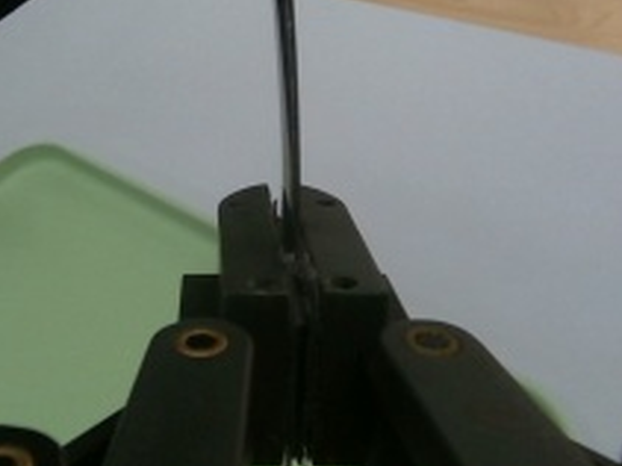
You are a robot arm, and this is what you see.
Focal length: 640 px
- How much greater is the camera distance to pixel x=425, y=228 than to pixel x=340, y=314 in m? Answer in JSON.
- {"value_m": 0.269}
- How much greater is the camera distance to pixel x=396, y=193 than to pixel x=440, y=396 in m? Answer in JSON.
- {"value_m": 0.303}
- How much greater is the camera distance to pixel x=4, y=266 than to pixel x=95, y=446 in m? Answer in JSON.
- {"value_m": 0.309}
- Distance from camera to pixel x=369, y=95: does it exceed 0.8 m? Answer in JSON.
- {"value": false}
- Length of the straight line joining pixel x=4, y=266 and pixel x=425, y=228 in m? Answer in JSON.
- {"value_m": 0.249}
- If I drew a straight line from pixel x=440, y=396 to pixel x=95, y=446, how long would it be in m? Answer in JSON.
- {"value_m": 0.035}
